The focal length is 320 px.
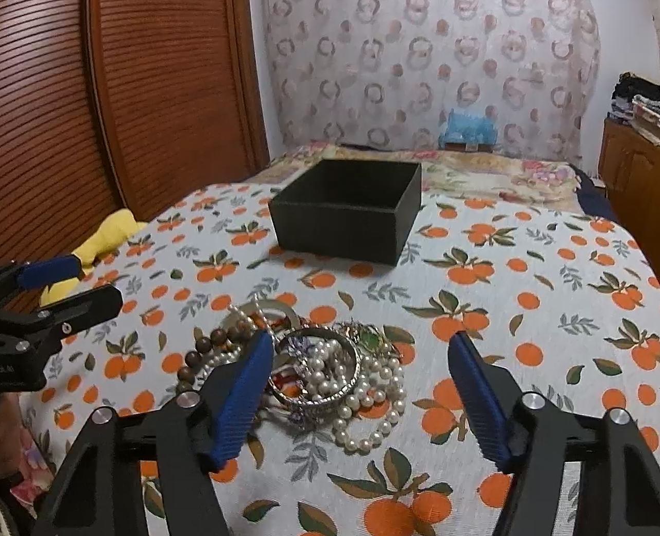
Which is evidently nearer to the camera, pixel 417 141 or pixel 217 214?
pixel 217 214

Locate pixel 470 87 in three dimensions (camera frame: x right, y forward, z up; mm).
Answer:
(884, 1664, 1170)

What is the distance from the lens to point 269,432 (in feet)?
0.58

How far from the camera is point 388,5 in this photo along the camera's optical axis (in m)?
1.51

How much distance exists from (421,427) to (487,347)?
0.254 ft

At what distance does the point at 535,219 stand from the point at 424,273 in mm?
176

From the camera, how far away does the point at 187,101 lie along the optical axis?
98.3cm

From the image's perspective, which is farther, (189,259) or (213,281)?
(189,259)

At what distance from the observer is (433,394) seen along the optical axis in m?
0.18

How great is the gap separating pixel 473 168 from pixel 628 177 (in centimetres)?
108.2

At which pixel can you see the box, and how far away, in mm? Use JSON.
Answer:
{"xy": [347, 224], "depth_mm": 279}

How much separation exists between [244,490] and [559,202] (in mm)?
1224

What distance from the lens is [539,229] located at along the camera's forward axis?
0.990 feet

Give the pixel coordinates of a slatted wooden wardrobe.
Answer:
[53, 90]

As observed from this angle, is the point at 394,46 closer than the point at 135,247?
No

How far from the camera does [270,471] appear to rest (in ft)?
0.51

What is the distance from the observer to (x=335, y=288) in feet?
0.90

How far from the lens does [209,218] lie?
43.1 centimetres

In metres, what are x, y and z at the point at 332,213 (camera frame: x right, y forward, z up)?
(0.002, 0.279, 0.048)
